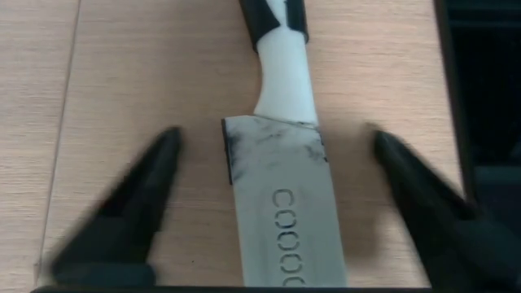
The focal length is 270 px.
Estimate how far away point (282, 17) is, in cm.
13.9
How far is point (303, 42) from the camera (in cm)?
14.3
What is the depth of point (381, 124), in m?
0.15
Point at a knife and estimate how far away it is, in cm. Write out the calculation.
Pixel: (280, 187)
Endpoints: (226, 153), (321, 139)
Apparent size = sqrt((321 - 226)^2 + (153 - 139)^2) = 96 px
True size: about 4.7 cm
Distance = focal length * true size / apparent size = 270 * 4.7 / 96 = 13.2 cm
